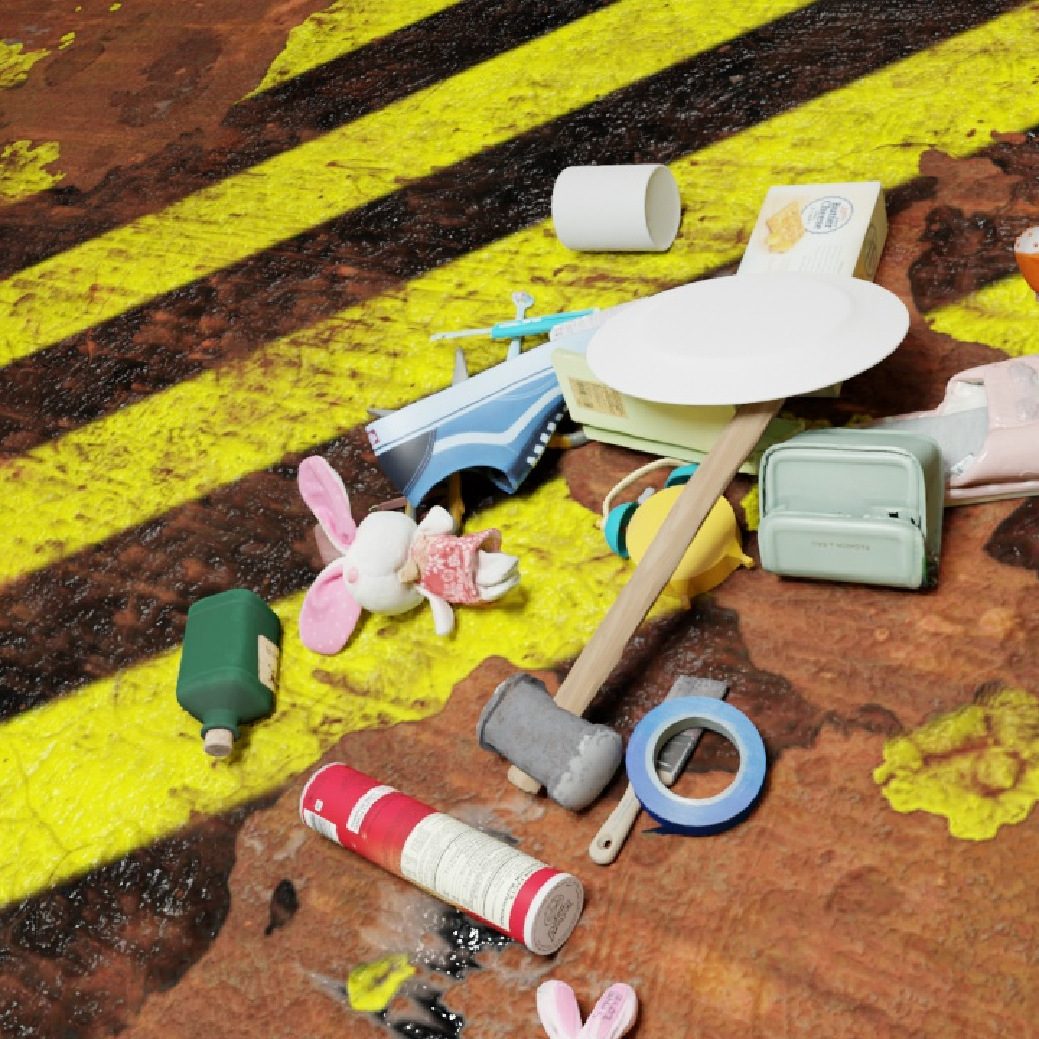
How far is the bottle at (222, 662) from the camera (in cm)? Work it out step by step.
Edge pixels: (238, 588), (221, 757)
Physical size across the view ≈ 13.2 cm
Apparent size = √((238 − 221)² + (757 − 588)²) = 170 px
Focal length ≈ 1320 px
Distance from the camera = focal length × physical size ÷ apparent size = 1320 × 13.2 ÷ 170 = 102.5 cm
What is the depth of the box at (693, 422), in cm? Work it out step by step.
Edge pixels: (555, 344), (782, 440)
Physical size across the view ≈ 19.2 cm
Apparent size = √((782 − 555)² + (440 − 344)²) = 246 px
Distance from the camera = focal length × physical size ÷ apparent size = 1320 × 19.2 ÷ 246 = 103.0 cm
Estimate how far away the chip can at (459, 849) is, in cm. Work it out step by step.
Edge pixels: (310, 779), (575, 926)
Physical size across the view ≈ 20.2 cm
Apparent size = √((575 − 310)² + (926 − 779)²) = 303 px
Distance from the camera = focal length × physical size ÷ apparent size = 1320 × 20.2 ÷ 303 = 88.0 cm
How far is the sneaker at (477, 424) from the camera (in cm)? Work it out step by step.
Edge pixels: (388, 479), (564, 400)
Physical size across the view ≈ 16.0 cm
Apparent size = √((564 − 388)² + (479 − 400)²) = 193 px
Distance from the camera = focal length × physical size ÷ apparent size = 1320 × 16.0 ÷ 193 = 109.4 cm
